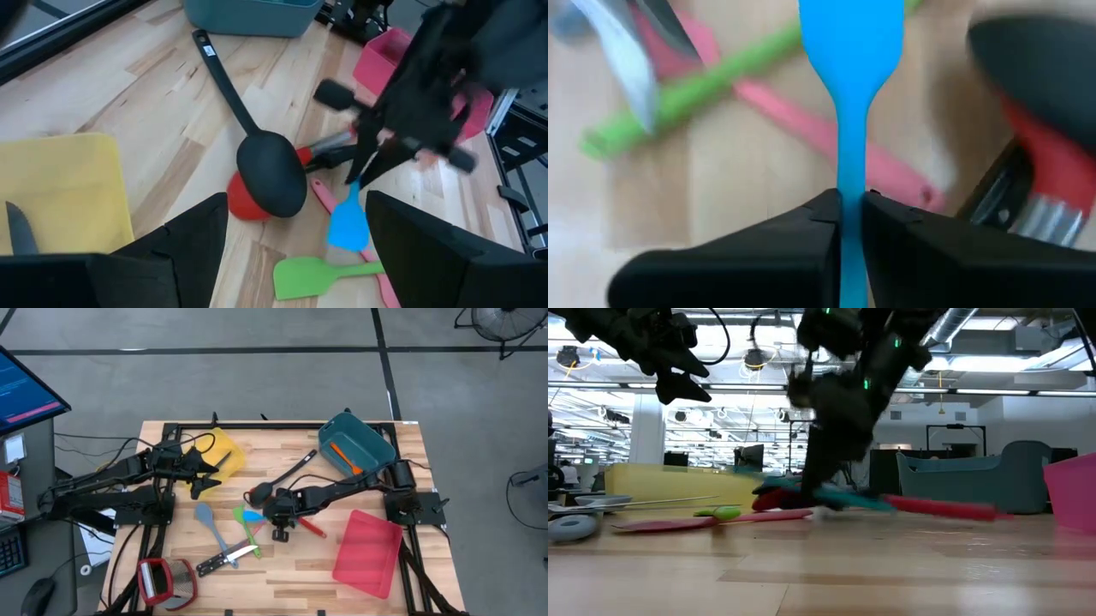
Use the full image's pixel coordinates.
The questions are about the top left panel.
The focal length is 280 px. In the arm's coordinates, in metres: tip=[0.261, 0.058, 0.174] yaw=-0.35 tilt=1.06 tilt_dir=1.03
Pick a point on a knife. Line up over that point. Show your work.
Knife: pixel (18, 227)
Where the gripper would land: (223, 303)
Gap right in the picture ≈ -0.176 m
Gap up in the picture ≈ 0.043 m
Picture right, in the arm's axes = (cos(yaw), sin(yaw)) = (cos(-0.35), sin(-0.35)) = (0.939, -0.343)
Picture up, in the arm's axes = (-sin(yaw), cos(yaw)) = (0.343, 0.939)
Move = gap right × picture right + gap up × picture up = -0.176 × (0.939, -0.343) + 0.043 × (0.343, 0.939) = (-0.151, 0.101) m
Target = tip + move = (0.261, 0.058) + (-0.151, 0.101) = (0.110, 0.159) m
Length of the move = √((-0.151)² + 0.101²) = 0.182 m
Lined up before moving (within 0.02 m)? 0.182 ≥ 0.02, so no
